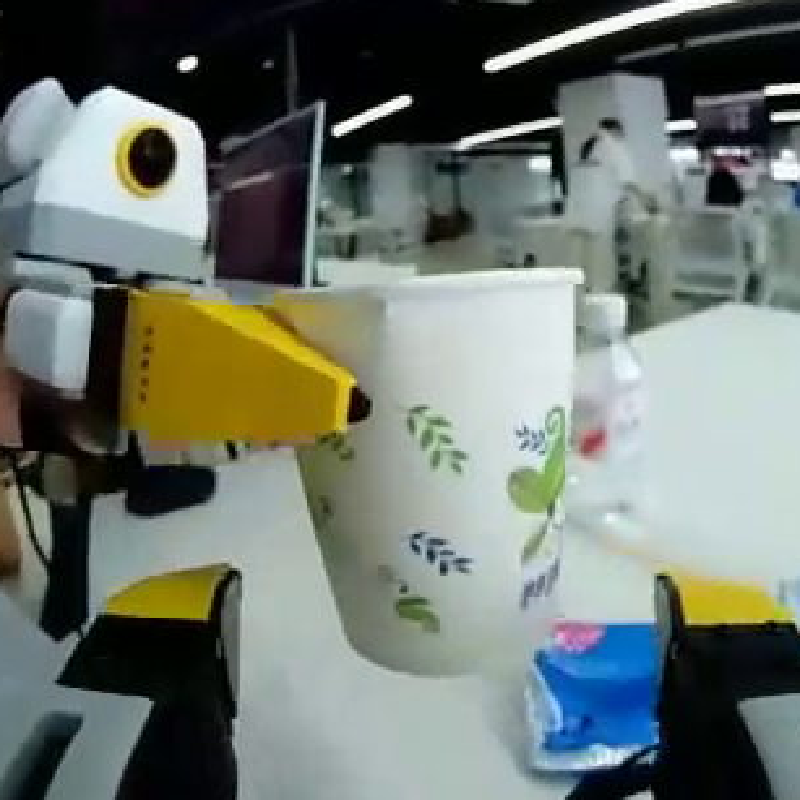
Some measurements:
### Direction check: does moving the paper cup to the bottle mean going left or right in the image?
right

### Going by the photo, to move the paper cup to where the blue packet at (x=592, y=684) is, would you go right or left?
right

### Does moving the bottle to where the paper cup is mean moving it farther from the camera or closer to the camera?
closer

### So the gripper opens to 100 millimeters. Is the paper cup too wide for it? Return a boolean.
false

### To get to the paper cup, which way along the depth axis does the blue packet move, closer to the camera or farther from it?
closer

